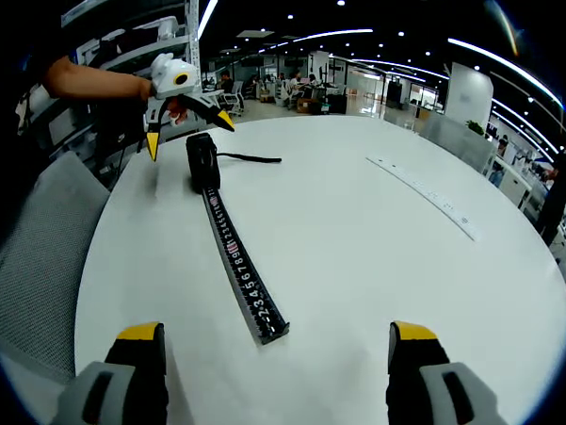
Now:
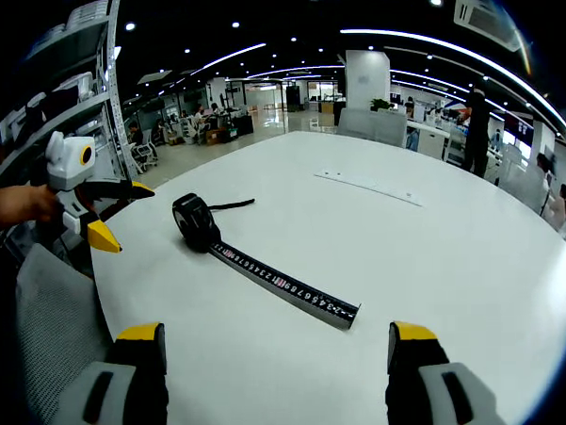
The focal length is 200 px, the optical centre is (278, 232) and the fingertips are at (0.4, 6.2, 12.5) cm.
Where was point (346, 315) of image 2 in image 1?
[268, 325]
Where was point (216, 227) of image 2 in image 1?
[217, 172]
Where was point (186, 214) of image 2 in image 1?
[193, 150]
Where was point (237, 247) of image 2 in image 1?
[225, 198]
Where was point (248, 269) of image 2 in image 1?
[217, 221]
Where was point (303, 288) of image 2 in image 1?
[247, 266]
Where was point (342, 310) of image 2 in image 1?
[267, 316]
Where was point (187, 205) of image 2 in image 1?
[196, 142]
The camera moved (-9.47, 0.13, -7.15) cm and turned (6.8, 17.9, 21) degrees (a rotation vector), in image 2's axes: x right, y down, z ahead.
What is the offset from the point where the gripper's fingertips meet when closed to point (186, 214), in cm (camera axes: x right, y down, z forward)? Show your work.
In image 1: (193, 150)
Lens distortion: too large to triangulate
Depth ≈ 28.3 cm
Right of the camera ≈ -14.1 cm
Down from the camera ≈ -2.7 cm
From the fingertips = (right, down, depth) − fingertips = (-14.1, -2.7, 28.3) − (0.4, 6.2, 12.5) = (-14.5, -8.9, 15.8) cm
Would the fingertips close on that exact spot? no
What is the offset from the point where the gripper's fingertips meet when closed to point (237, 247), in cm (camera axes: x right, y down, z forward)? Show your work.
In image 1: (225, 198)
Lens distortion: small
Without the rotation = (225, 198) rotated by (-6.8, -17.9, -21) degrees = (146, 255)
Parallax in x = 146 − 237 = -91 px
Pixels from centre = 146 − 278 = -132 px
Depth = (focal length × move right − pixels from centre × move ahead) ÷ parallax = (200 × (-9.47) − (-132) × (-7.15)) ÷ (-91) = (-1894 − 943.8) ÷ (-91) = -2837.8 ÷ (-91) = 31.2 cm
Right of the camera = (x − centre x) × depth ÷ focal length = (237 − 278) × 31.2 ÷ 200 = -6.4 cm
Down from the camera = (y − centre y) × depth ÷ focal length = (247 − 232) × 31.2 ÷ 200 = 2.3 cm
From the fingertips = (right, down, depth) − fingertips = (-6.4, 2.3, 31.2) − (0.4, 6.2, 12.5) = (-6.8, -3.9, 18.7) cm
Would the fingertips close on that exact spot? no
